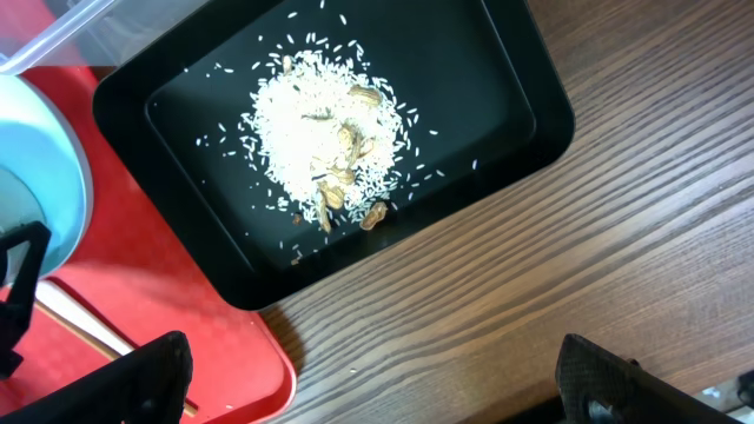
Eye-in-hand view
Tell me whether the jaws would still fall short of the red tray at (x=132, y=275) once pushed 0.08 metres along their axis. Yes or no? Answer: yes
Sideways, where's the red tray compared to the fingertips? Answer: 0.209 metres left
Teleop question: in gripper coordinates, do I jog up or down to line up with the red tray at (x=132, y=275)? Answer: down
